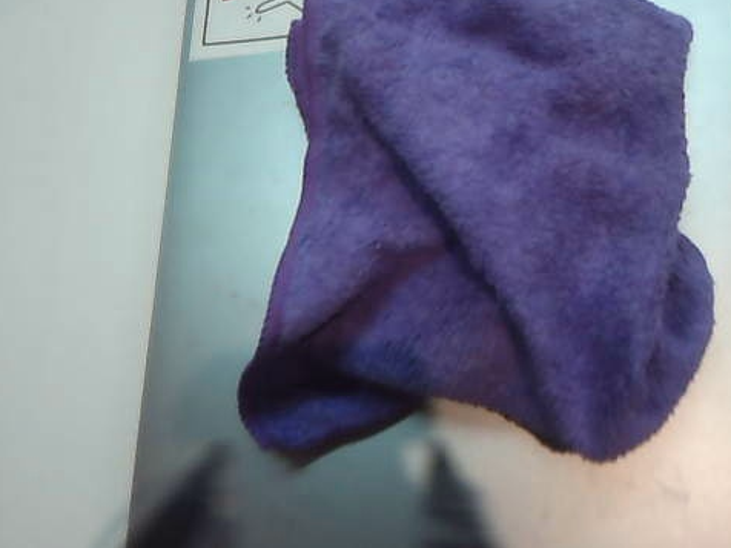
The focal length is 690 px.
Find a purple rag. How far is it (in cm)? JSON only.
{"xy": [487, 255], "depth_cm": 19.2}
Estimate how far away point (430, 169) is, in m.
0.20
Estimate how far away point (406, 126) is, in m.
0.21
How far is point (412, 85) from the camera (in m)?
0.22
